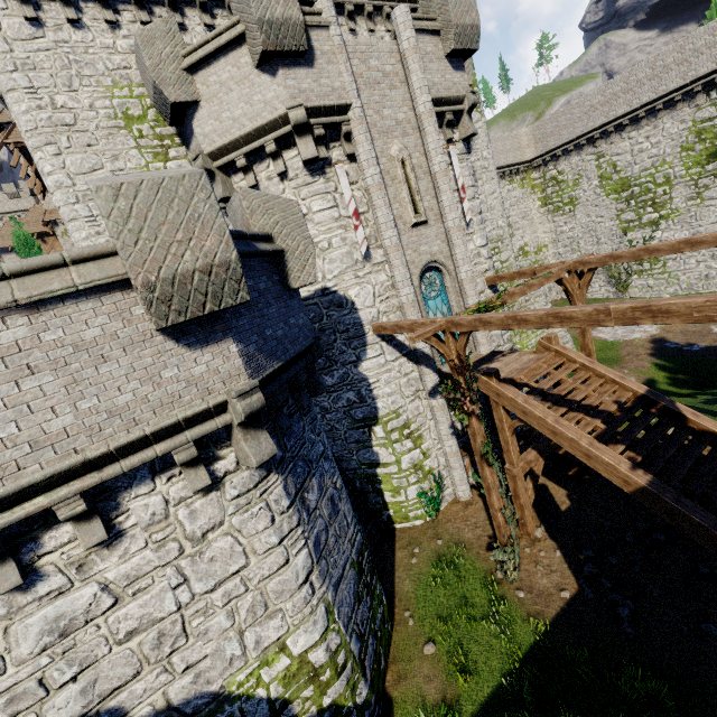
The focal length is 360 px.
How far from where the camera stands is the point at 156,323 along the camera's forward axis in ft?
15.6

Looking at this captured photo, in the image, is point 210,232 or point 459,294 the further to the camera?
point 459,294

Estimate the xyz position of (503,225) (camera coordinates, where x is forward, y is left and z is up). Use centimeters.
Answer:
(2000, -809, 741)

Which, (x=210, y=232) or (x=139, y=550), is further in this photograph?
(x=139, y=550)

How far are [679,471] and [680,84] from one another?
93.3 feet

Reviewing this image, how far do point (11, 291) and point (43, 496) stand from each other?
2.63 meters

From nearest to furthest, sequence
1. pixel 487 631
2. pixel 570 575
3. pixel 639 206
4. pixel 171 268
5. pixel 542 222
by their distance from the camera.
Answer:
pixel 171 268, pixel 487 631, pixel 570 575, pixel 639 206, pixel 542 222

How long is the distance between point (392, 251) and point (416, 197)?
2.42m

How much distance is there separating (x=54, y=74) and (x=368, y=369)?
12.8 meters

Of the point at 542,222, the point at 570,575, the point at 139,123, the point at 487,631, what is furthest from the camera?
the point at 542,222

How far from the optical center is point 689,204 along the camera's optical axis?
25.3 meters

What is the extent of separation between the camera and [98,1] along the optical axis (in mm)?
10789

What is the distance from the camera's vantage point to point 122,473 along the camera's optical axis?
506cm

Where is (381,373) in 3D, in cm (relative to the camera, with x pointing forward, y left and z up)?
(1245, -80, -53)

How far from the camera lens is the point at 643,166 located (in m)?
26.5

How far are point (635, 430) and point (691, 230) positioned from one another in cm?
2602

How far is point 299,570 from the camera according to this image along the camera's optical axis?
273 inches

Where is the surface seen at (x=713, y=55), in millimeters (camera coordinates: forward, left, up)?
(21578, -21342, 18240)

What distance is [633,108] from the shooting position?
25391 millimetres

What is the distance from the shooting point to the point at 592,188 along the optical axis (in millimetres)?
29812

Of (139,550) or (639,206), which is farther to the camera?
(639,206)

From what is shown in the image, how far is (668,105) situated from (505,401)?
93.7 feet

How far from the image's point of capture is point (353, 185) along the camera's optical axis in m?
11.6
